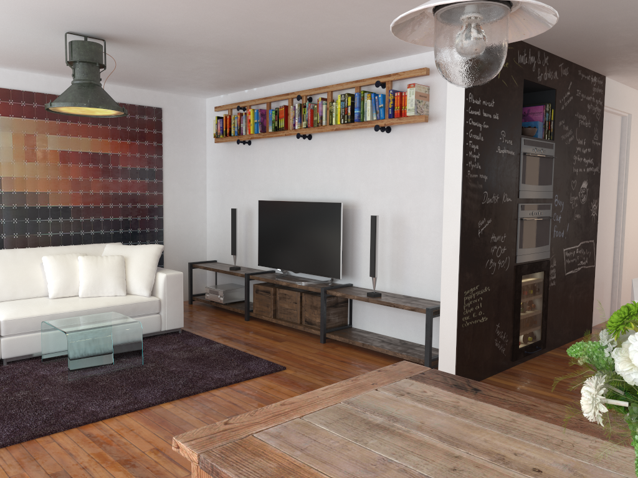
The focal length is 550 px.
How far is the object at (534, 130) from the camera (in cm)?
451.5
